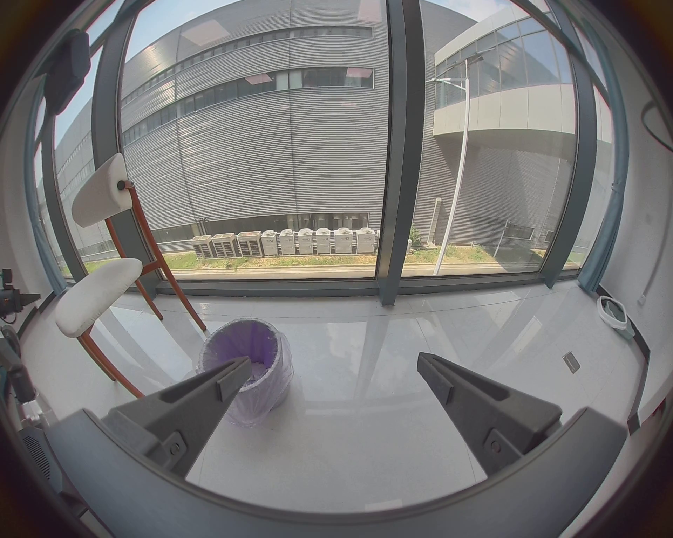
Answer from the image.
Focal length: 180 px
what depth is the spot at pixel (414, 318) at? 706 mm
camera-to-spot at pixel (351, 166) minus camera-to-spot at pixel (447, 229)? -132 mm
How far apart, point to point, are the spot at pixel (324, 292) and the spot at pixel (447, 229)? 630 mm
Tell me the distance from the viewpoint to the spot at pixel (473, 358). 517 mm
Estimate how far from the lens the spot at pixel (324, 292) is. 812 mm
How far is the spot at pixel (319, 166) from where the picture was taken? 604 mm
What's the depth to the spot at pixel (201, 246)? 770 mm
